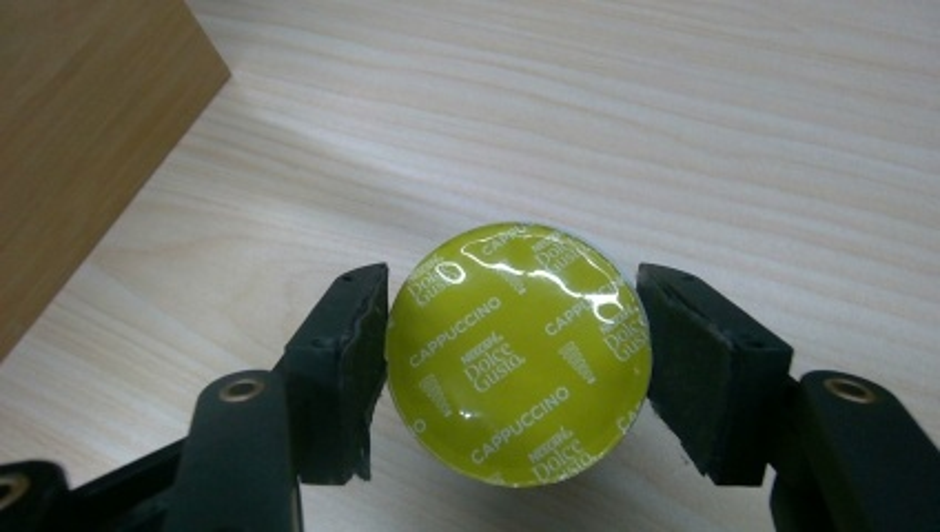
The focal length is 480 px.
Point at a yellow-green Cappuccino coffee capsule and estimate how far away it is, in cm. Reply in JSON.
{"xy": [515, 333], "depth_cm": 8.1}
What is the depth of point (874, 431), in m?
0.06
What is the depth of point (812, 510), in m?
0.06
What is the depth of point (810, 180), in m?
0.16
